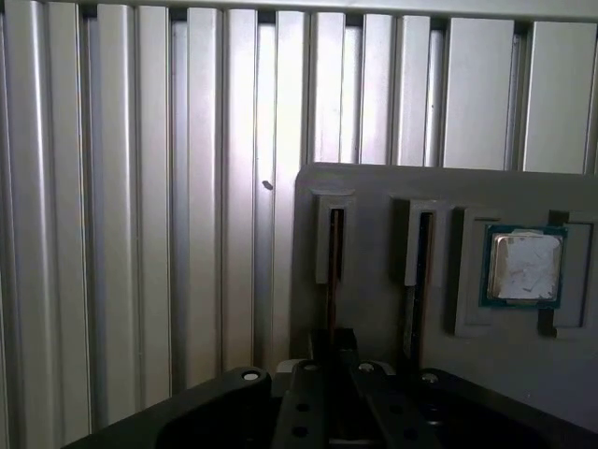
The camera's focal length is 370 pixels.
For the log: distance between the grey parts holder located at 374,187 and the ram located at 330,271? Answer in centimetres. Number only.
4.2
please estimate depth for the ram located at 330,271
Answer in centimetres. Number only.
16.3
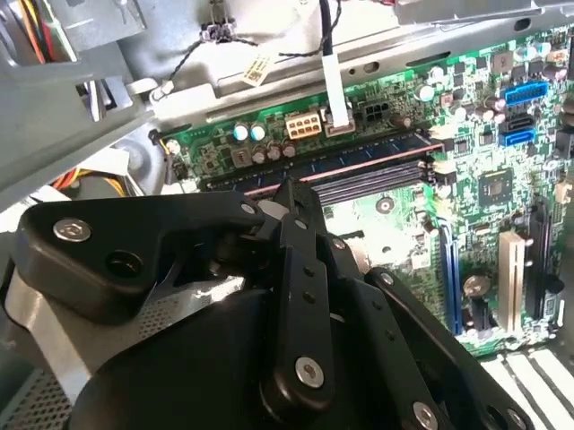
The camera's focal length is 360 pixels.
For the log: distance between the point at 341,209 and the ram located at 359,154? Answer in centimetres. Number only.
5.0
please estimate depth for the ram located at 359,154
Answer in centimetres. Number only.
19.6
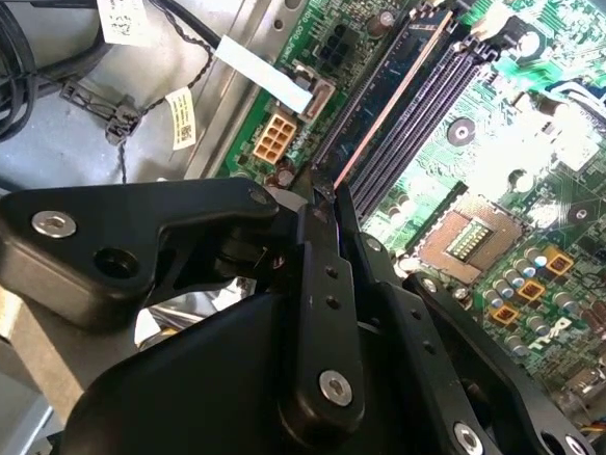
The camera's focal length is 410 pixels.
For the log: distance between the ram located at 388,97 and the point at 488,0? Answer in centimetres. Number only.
4.7
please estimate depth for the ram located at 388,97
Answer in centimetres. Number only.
15.3
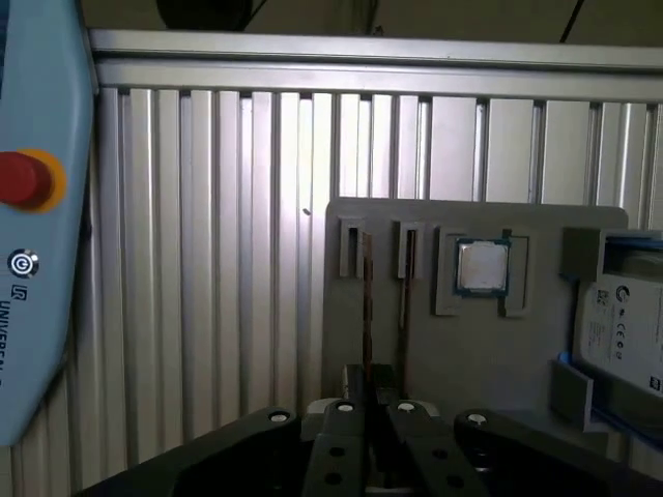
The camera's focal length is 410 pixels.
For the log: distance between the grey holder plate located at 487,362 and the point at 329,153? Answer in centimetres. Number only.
17.9
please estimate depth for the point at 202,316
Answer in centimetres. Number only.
27.7
